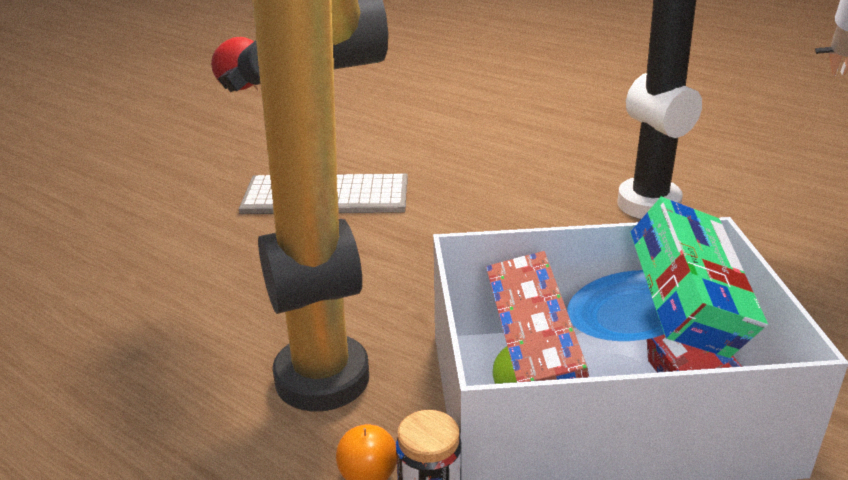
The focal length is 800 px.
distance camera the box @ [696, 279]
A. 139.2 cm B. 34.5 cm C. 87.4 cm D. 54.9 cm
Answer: C. 87.4 cm
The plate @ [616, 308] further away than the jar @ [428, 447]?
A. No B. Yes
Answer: B. Yes
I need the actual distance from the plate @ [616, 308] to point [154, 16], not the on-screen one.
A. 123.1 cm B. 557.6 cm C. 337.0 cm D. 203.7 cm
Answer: D. 203.7 cm
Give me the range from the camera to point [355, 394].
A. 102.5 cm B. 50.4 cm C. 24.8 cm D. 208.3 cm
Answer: A. 102.5 cm
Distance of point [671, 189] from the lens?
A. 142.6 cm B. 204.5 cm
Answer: A. 142.6 cm
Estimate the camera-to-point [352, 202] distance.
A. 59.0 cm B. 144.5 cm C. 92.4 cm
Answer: B. 144.5 cm
